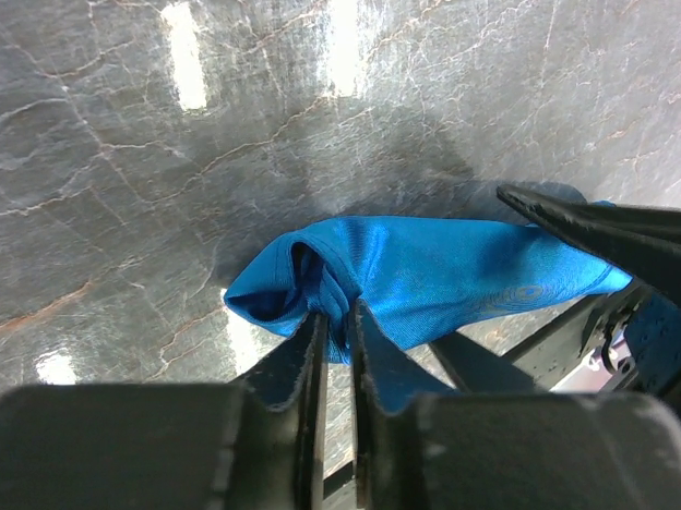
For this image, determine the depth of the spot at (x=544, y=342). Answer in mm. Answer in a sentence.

The camera sees the spot at (x=544, y=342) at a depth of 379 millimetres.

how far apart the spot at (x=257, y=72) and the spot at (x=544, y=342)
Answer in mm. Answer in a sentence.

A string stretched from the spot at (x=257, y=72) to the spot at (x=544, y=342) would measure 358 millimetres.

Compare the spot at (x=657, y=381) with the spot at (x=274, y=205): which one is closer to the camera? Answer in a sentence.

The spot at (x=657, y=381) and the spot at (x=274, y=205) differ in depth, and the closer of them is the spot at (x=274, y=205).

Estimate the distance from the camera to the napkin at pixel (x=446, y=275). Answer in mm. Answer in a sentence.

Relative to the camera, the napkin at pixel (x=446, y=275) sits at a depth of 166 millimetres.

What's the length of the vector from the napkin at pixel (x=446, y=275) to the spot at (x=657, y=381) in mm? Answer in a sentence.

The vector from the napkin at pixel (x=446, y=275) to the spot at (x=657, y=381) has a length of 90 millimetres.

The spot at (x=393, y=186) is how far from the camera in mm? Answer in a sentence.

The distance between the lens and the spot at (x=393, y=186) is 164 millimetres.

